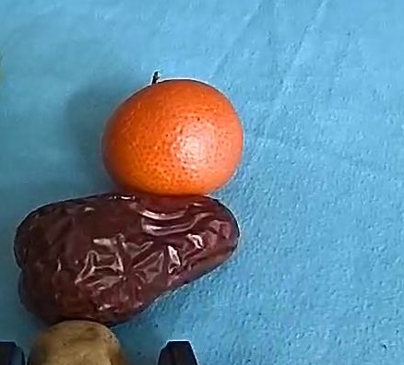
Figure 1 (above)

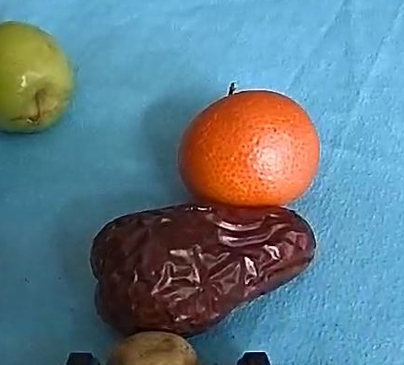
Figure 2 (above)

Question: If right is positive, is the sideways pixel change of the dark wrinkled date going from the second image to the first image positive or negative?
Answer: negative

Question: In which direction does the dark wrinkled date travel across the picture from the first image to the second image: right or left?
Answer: right

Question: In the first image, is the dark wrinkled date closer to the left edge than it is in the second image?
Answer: yes

